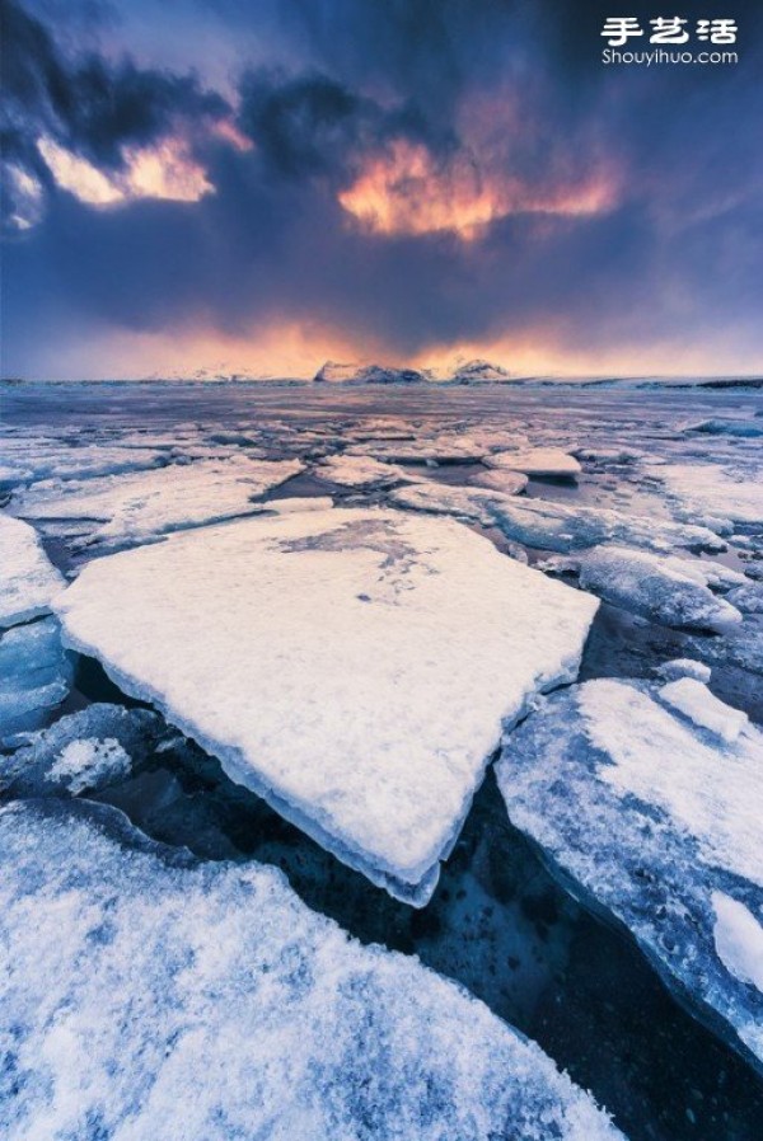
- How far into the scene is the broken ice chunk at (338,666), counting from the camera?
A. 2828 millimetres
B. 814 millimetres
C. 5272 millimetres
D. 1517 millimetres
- D
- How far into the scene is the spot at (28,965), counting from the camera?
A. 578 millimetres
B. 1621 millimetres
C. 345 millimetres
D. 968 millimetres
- D
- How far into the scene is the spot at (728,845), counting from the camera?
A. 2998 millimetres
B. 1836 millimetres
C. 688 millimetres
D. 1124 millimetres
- D
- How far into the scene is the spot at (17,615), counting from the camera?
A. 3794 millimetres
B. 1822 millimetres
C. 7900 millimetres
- B
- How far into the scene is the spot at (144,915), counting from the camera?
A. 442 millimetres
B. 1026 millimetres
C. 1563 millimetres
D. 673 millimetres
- B
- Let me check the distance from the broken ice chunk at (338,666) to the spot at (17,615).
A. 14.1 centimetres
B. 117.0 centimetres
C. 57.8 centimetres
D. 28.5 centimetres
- B
